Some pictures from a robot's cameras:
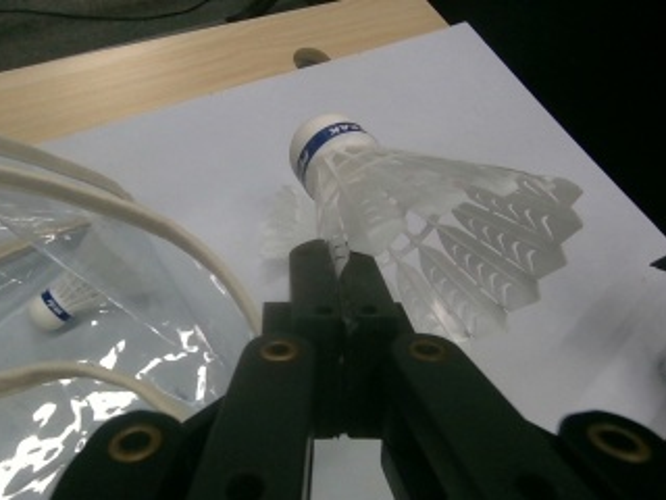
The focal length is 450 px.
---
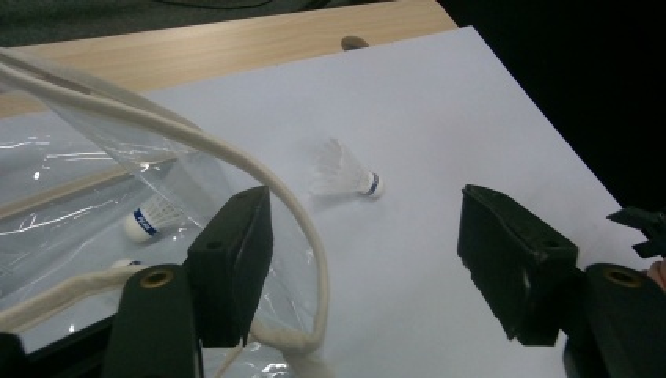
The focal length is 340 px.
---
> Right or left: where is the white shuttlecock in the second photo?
left
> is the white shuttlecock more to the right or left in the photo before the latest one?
left
